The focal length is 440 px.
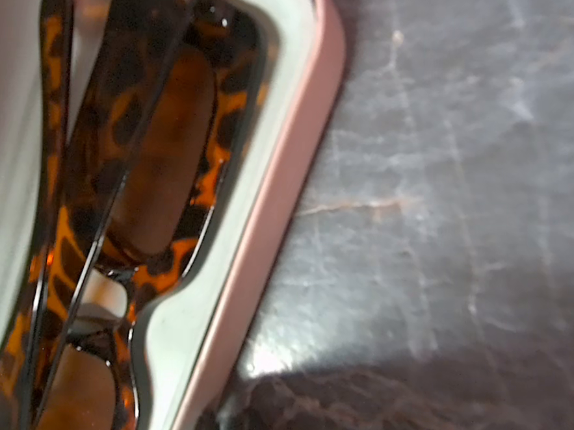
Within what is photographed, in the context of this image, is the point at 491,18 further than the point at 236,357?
No

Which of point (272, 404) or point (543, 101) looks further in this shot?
point (272, 404)

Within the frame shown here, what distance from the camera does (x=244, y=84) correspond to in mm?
83

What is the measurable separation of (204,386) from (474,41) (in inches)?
3.19

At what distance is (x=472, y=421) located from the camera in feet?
0.272

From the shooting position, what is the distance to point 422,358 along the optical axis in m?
0.086

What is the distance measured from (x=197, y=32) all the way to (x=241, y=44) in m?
0.010

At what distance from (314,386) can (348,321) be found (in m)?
0.015

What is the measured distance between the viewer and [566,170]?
0.076m

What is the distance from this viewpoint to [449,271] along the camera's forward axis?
8.3 cm

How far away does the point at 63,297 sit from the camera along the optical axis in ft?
0.295

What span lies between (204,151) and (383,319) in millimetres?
47

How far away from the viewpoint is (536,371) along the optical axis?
0.079 meters

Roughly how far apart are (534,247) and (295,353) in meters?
0.048

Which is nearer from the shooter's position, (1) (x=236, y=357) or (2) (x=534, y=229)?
(2) (x=534, y=229)

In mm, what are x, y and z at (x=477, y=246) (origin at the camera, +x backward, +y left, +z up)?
(-81, -32, -5)

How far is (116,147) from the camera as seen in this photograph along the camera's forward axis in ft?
0.280

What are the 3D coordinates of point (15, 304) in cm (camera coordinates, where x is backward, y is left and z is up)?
(-9.7, 6.5, -2.0)

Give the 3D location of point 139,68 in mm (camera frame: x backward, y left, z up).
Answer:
(-83, 30, 27)

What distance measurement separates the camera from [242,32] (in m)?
0.082

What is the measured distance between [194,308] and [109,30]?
57 mm
